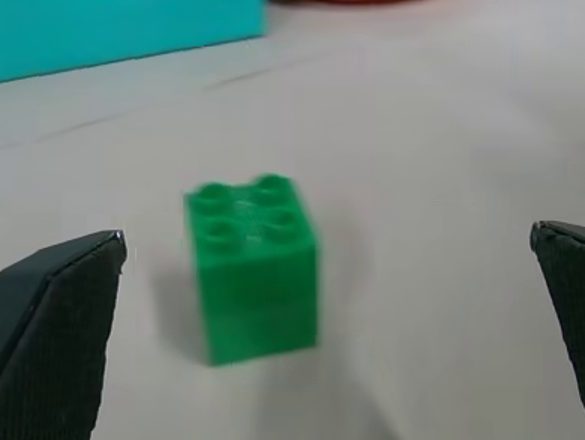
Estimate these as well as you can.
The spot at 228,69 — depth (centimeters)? around 32.3 cm
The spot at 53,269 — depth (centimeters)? around 7.7 cm
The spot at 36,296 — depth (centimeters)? around 7.1 cm
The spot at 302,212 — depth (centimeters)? around 15.6 cm
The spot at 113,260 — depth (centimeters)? around 9.5 cm
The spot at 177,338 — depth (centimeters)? around 17.3 cm
